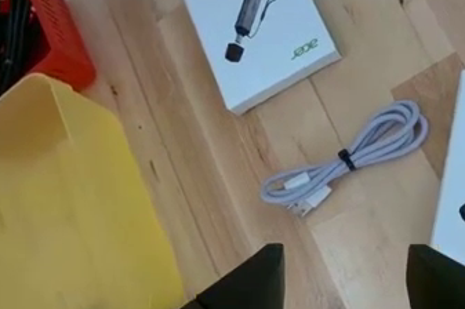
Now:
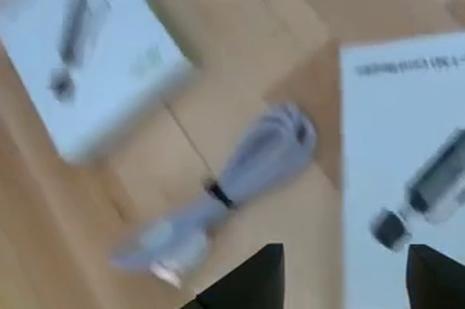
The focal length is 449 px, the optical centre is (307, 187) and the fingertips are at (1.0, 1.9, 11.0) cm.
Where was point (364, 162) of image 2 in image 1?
[464, 161]
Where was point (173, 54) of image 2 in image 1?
[327, 44]
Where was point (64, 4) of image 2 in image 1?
out of view
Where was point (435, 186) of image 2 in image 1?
out of view
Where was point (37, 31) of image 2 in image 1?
[219, 2]
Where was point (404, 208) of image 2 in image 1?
out of view
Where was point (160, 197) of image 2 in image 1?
[295, 148]
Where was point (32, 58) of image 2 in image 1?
[211, 21]
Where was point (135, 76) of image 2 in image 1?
[293, 54]
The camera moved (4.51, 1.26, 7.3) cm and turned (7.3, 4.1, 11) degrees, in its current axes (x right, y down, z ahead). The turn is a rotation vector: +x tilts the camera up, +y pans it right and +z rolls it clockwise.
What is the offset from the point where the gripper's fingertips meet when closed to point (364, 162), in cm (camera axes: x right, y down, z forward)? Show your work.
In image 1: (464, 161)
Lens distortion: small
Without the rotation = (464, 161) rotated by (-7.3, -4.1, -11) degrees = (426, 192)
Shift in x = 426 - 364 = 62 px
Pixels from centre = 426 - 307 = 119 px
Depth = (focal length · move right - pixels from centre · move ahead) / shift = (449 · 4.51 - 119 · 7.3) / 62 = (2024.99 - 868.7) / 62 = 1156.29 / 62 = 18.6 cm
Right of the camera = (x - centre x) · depth / focal length = (364 - 307) · 18.6 / 449 = 2.4 cm
Down from the camera = (y - centre y) · depth / focal length = (162 - 187) · 18.6 / 449 = -1.0 cm
Offset = (right, down, depth) - fingertips = (2.4, -1.0, 18.6) - (1.0, 1.9, 11.0) = (1.4, -2.9, 7.6) cm
Between the fingers? no
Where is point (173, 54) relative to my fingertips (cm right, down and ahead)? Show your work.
In image 1: (327, 44)
Lens distortion: small
Without the rotation = (327, 44) rotated by (-7.3, -4.1, -11) degrees = (273, 106)
Shift in x = 273 - 173 = 100 px
Pixels from centre = 273 - 307 = -34 px
Depth = (focal length · move right - pixels from centre · move ahead) / shift = (449 · 4.51 - (-34) · 7.3) / 100 = (2024.99 - (-248.2)) / 100 = 2273.19 / 100 = 22.7 cm
Right of the camera = (x - centre x) · depth / focal length = (173 - 307) · 22.7 / 449 = -6.8 cm
Down from the camera = (y - centre y) · depth / focal length = (54 - 187) · 22.7 / 449 = -6.7 cm
Offset = (right, down, depth) - fingertips = (-6.8, -6.7, 22.7) - (1.0, 1.9, 11.0) = (-7.8, -8.6, 11.7) cm
Between the fingers? no
